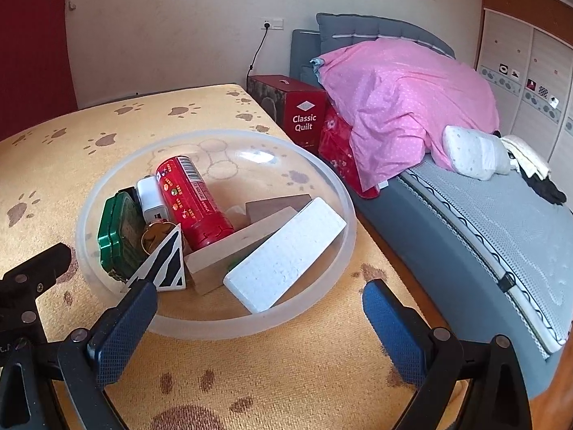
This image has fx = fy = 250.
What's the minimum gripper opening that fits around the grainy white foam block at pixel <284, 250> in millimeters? 29
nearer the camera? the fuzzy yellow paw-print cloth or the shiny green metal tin shiny green metal tin
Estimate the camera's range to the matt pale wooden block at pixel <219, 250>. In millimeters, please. 156
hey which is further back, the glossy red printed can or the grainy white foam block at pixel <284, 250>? glossy red printed can
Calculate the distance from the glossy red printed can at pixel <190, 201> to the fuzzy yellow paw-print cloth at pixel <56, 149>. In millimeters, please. 339
